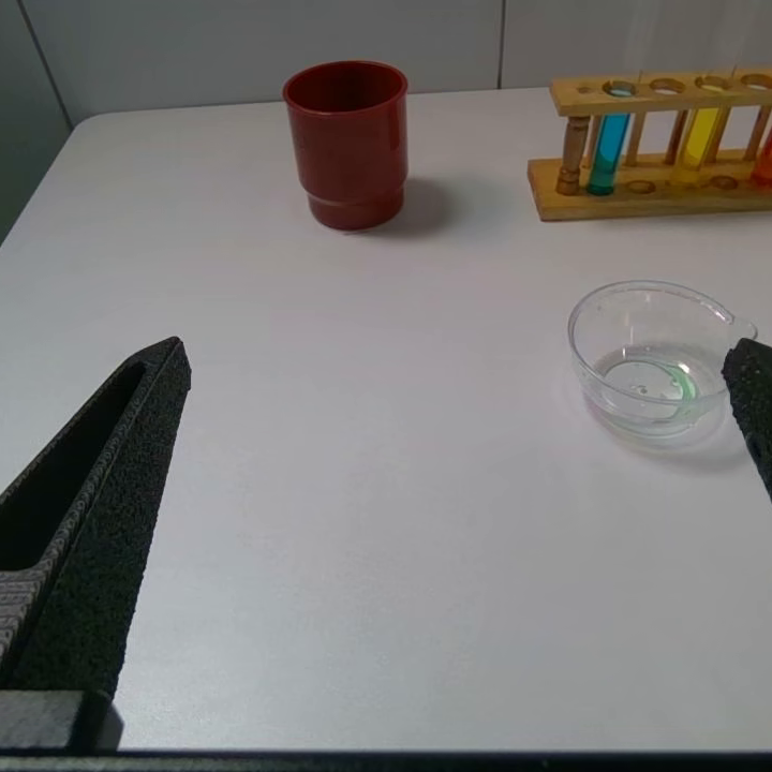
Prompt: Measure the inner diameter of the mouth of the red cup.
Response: Around 7.5 cm.

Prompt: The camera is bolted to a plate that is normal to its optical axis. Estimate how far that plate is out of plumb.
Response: Around 48 deg.

